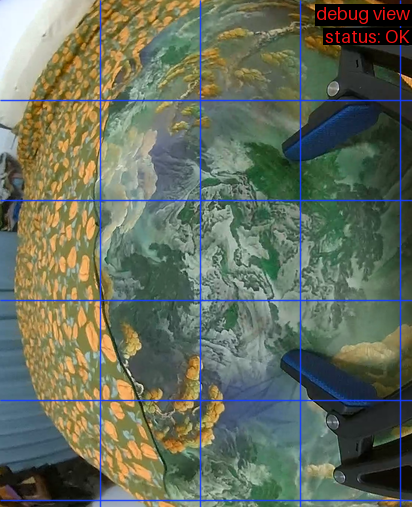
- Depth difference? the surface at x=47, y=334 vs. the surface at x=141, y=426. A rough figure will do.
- About 291 millimeters.
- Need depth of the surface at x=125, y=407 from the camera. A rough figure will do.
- About 272 millimeters.
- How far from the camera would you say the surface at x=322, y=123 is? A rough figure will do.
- About 68 millimeters.
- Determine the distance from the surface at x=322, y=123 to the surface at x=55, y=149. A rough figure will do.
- About 875 millimeters.
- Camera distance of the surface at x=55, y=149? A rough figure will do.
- About 623 millimeters.
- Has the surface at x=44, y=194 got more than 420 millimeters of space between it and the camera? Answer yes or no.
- Yes.
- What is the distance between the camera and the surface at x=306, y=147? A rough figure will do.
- About 88 millimeters.
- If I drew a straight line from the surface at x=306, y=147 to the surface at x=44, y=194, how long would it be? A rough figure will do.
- About 829 millimeters.
